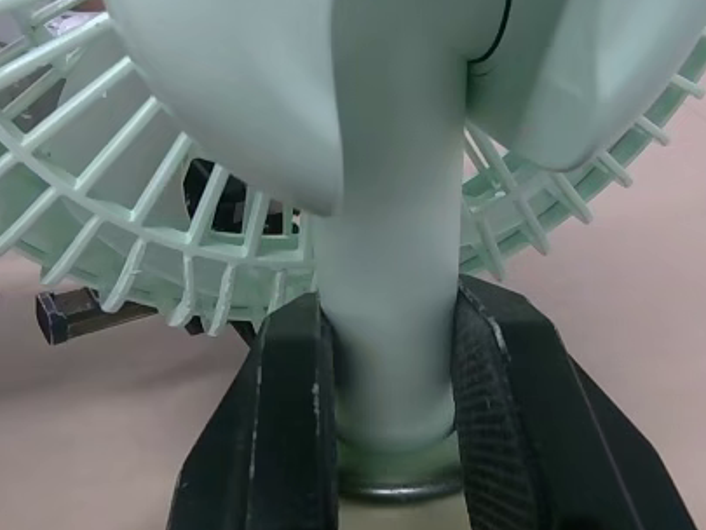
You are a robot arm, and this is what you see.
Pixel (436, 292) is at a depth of 83 mm.
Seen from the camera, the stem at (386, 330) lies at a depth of 84 mm.
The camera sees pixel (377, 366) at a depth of 87 mm.
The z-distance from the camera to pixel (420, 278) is 81 mm.
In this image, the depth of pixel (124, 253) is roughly 92 mm.
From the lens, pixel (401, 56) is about 64 mm away.
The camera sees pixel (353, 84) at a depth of 64 mm.
